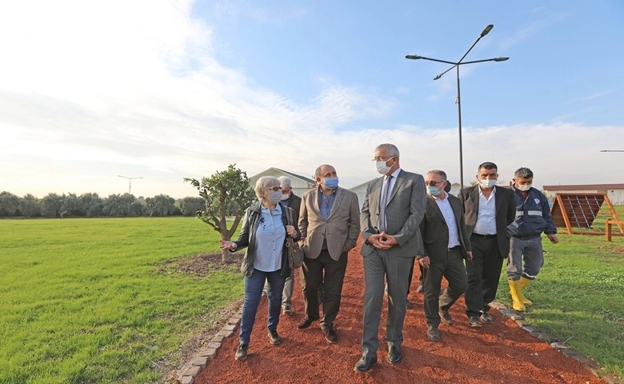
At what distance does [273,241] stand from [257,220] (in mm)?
293

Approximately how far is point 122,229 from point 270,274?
19.7m

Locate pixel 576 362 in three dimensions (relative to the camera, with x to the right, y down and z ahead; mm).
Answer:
(2711, 1743, 3301)

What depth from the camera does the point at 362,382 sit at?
300 cm

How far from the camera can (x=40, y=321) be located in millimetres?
4582

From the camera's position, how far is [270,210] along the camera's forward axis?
3682mm

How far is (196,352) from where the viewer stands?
3.73 m

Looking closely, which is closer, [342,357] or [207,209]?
[342,357]

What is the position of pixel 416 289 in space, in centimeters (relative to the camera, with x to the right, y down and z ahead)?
(195, 182, 602)

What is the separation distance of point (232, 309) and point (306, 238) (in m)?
2.08

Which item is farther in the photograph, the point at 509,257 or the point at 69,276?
the point at 69,276

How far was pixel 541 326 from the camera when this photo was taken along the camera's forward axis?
4.18 meters

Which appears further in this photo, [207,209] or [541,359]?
[207,209]

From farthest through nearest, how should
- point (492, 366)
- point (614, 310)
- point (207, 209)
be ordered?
point (207, 209), point (614, 310), point (492, 366)

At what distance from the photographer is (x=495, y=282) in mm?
4465

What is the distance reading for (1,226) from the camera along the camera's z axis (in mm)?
22719

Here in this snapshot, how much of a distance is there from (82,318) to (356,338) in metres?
3.98

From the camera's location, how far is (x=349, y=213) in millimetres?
4000

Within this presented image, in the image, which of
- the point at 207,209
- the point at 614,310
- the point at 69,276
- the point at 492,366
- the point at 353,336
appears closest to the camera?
the point at 492,366

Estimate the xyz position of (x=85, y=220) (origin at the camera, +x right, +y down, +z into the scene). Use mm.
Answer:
(-21683, 2715, 30781)

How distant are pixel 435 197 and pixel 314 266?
5.83 ft

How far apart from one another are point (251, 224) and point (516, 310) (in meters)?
4.10

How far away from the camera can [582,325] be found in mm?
4148
